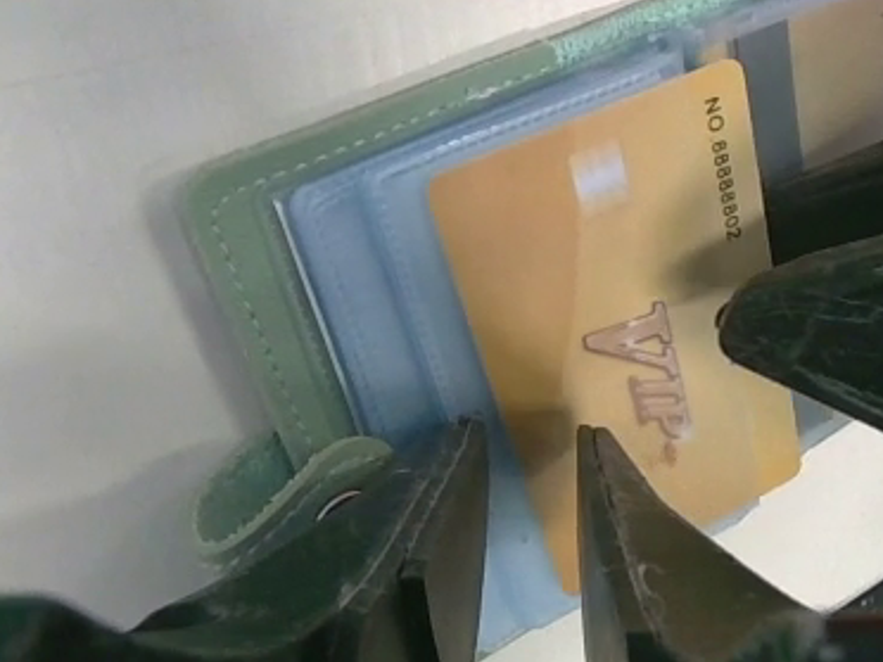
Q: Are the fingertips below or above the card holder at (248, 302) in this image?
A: below
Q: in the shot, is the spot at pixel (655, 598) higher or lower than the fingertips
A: lower
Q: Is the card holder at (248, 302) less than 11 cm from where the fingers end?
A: yep
